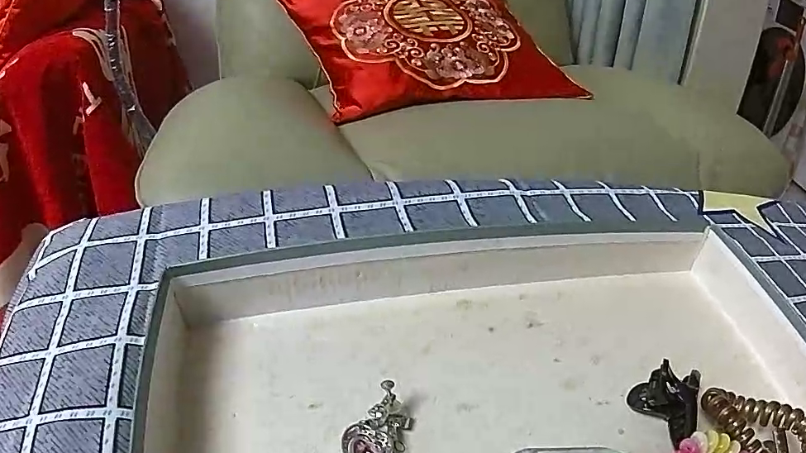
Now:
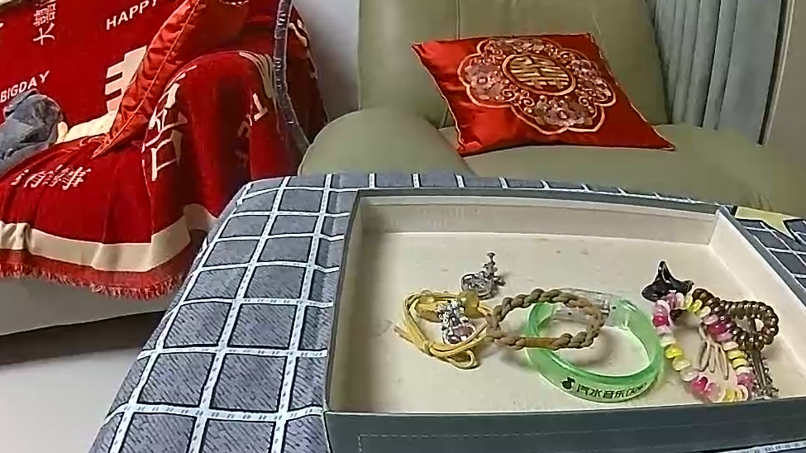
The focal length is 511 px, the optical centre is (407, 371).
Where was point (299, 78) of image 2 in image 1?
[154, 48]
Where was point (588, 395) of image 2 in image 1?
out of view
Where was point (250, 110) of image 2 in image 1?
[82, 103]
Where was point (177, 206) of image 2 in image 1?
[13, 230]
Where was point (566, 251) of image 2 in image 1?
[503, 325]
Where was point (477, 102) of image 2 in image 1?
[354, 58]
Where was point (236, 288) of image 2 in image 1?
out of view
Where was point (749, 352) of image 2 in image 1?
out of view
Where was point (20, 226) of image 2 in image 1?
out of view
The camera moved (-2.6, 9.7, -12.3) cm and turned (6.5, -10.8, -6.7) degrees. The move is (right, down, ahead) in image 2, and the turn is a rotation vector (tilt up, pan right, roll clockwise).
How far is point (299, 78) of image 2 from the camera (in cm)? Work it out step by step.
Match in image 1: (154, 48)
Lens distortion: too large to triangulate
Depth by eye ≈ 114.6 cm
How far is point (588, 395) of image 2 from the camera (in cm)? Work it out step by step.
Match in image 1: out of view, so can't triangulate
Depth by eye ≈ 23.4 cm
